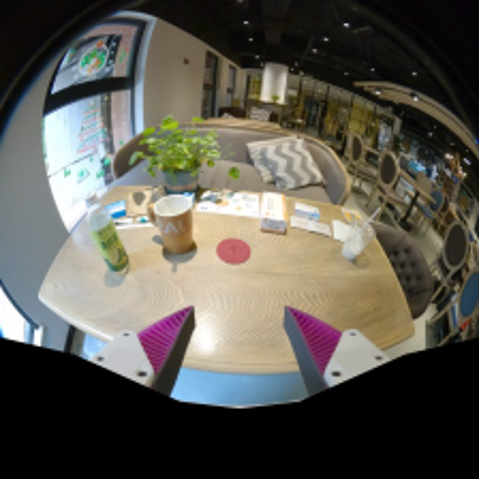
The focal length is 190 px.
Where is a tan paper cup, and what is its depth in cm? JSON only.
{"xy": [174, 221], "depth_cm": 38.6}
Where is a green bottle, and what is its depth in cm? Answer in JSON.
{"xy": [110, 244], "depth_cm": 33.1}
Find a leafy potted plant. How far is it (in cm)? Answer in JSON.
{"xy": [180, 150], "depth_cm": 51.0}
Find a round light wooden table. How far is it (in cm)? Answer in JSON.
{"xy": [257, 304], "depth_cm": 38.4}
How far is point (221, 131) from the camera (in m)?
1.466
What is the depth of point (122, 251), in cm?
38.0
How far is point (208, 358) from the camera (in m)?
0.289
